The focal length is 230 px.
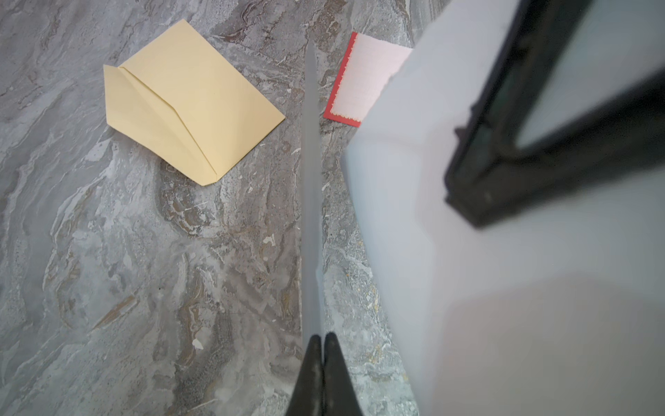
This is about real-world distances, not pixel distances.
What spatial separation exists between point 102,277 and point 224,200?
0.148 meters

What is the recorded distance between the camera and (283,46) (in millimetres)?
310

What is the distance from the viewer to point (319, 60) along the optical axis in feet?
0.991

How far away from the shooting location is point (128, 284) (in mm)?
245

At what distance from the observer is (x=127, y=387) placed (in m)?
0.223

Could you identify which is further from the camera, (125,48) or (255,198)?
(125,48)

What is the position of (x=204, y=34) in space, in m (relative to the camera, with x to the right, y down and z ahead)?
(-0.168, -0.228, 0.319)

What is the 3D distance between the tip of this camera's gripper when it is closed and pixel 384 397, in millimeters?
169

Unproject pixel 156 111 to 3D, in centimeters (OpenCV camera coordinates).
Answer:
(-21.4, -11.9, 29.3)

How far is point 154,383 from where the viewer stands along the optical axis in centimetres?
22.3

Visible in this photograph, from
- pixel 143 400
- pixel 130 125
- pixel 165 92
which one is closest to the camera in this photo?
pixel 143 400

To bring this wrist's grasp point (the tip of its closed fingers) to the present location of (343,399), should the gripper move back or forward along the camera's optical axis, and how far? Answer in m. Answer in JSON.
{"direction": "back", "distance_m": 0.032}

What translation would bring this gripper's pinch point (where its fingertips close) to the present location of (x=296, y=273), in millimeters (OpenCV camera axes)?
(-31, 9, 147)

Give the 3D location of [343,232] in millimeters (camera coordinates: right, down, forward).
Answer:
(17, 20, 250)

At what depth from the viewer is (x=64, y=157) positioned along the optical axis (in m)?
0.283

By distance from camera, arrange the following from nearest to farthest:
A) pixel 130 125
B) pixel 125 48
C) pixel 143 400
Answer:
pixel 143 400
pixel 130 125
pixel 125 48

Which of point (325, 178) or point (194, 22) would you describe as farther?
point (194, 22)

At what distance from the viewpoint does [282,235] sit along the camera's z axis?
252 mm

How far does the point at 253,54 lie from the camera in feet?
1.012

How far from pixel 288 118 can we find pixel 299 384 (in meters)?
0.268

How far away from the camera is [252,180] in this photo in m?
0.268

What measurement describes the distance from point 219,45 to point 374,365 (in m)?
0.406

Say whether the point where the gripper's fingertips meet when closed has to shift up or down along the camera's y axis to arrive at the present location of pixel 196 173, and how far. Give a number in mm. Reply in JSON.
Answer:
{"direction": "up", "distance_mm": 92}

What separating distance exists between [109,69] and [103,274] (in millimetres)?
243

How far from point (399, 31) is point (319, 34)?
106mm

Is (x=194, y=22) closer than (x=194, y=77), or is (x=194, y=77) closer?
(x=194, y=77)

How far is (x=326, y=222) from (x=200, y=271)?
14.1 cm
